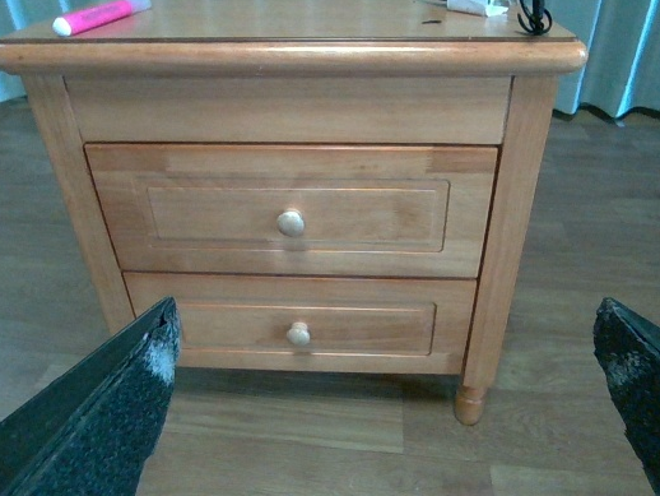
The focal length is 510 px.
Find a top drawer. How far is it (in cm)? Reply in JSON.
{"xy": [240, 110], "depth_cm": 42.8}
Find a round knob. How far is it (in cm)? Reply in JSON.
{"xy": [291, 222], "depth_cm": 46.4}
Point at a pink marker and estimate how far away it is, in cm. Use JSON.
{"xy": [73, 23], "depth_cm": 41.5}
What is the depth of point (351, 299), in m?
0.532
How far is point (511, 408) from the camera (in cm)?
66.8
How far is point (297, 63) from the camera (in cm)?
39.5
